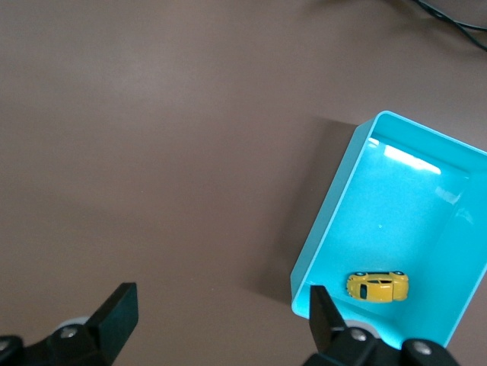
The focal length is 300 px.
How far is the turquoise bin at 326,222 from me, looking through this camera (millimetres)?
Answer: about 437 mm
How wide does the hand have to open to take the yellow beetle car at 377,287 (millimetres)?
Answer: about 49 mm
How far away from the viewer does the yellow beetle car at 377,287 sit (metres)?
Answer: about 0.499 m
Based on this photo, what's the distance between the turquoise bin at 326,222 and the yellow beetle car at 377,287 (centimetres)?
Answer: about 16.9 cm
